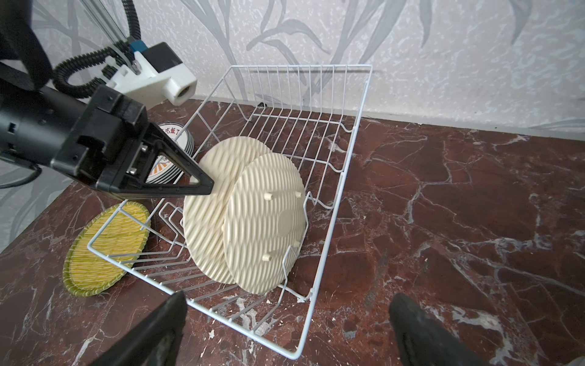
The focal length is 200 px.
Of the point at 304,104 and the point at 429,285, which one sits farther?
the point at 304,104

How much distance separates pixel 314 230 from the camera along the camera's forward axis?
0.366 meters

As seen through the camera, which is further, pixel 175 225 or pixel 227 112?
pixel 227 112

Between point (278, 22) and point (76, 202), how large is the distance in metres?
0.652

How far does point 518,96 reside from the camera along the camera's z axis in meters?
0.385

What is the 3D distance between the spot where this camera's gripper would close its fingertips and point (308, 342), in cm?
24.5

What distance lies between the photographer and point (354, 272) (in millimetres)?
319

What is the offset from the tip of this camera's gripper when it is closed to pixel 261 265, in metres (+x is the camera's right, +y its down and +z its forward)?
(-0.031, 0.043, 0.159)

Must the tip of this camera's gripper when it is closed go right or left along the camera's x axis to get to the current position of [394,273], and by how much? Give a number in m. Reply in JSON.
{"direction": "right", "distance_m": 0.162}

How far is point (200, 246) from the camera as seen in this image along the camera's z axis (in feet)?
0.717

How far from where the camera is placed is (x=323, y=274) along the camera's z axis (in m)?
0.325

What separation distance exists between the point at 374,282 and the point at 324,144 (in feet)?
0.913

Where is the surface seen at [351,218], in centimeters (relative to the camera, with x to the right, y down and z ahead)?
(11.6, 5.7, 36.5)

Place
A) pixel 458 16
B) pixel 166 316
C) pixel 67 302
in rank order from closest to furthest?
pixel 166 316
pixel 458 16
pixel 67 302

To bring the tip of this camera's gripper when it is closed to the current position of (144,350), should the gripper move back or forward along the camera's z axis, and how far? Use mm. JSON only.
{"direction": "back", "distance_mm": 26}

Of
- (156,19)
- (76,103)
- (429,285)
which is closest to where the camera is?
(76,103)

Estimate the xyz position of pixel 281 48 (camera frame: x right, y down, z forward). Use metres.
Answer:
(-0.009, -0.301, 0.488)

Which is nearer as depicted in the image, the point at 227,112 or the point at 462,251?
the point at 462,251

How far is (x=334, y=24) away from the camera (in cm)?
41.2

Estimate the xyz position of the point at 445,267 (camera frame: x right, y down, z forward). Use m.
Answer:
(0.233, 0.113, 0.299)

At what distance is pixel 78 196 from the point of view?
1.782ft

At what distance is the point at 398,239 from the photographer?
1.088 feet

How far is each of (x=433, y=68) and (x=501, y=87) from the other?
123 millimetres

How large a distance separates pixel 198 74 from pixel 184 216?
60.1cm

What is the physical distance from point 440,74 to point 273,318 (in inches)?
20.37

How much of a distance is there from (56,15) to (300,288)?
866 mm

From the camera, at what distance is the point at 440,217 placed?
337 millimetres
